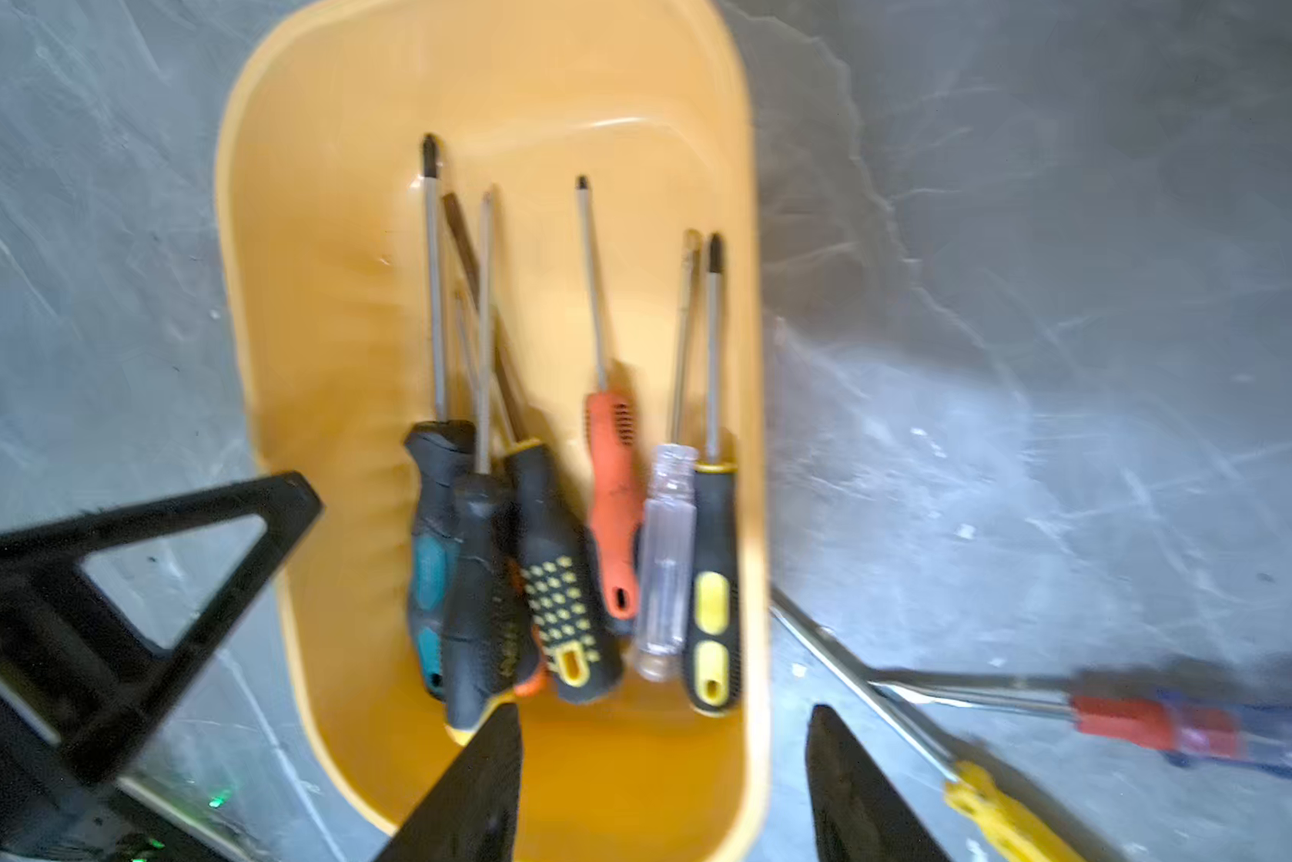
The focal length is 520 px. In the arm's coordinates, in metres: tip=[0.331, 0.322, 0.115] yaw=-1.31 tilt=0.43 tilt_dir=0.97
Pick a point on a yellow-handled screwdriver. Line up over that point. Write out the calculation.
Yellow-handled screwdriver: at (1016, 832)
Where the gripper would land: (715, 563)
Error right in the picture ≈ 0.101 m
Error up in the picture ≈ -0.087 m
Picture right, in the arm's axes = (cos(yaw), sin(yaw)) = (cos(-1.31), sin(-1.31)) = (0.258, -0.966)
Picture up, in the arm's axes = (-sin(yaw), cos(yaw)) = (0.966, 0.258)
Move = error right × picture right + error up × picture up = 0.101 × (0.258, -0.966) + (-0.087) × (0.966, 0.258) = (-0.058, -0.120) m
Goal = tip + move = (0.331, 0.322) + (-0.058, -0.120) = (0.273, 0.202) m
Distance to move = √((-0.058)² + (-0.120)²) = 0.133 m
Already lined up (within 0.02 m)? 0.133 ≥ 0.02, so no
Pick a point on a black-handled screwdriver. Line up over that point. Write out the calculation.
Black-handled screwdriver: at (713, 623)
Where the gripper would land: (715, 563)
Error right in the picture ≈ 0.000 m
Error up in the picture ≈ -0.019 m
Picture right, in the arm's axes = (cos(yaw), sin(yaw)) = (cos(-1.31), sin(-1.31)) = (0.258, -0.966)
Picture up, in the arm's axes = (-sin(yaw), cos(yaw)) = (0.966, 0.258)
Move = error right × picture right + error up × picture up = 0.000 × (0.258, -0.966) + (-0.019) × (0.966, 0.258) = (-0.018, -0.005) m
Goal = tip + move = (0.331, 0.322) + (-0.018, -0.005) = (0.313, 0.317) m
Distance to move = √((-0.018)² + (-0.005)²) = 0.019 m
Already lined up (within 0.02 m)? 0.019 < 0.02, so yes
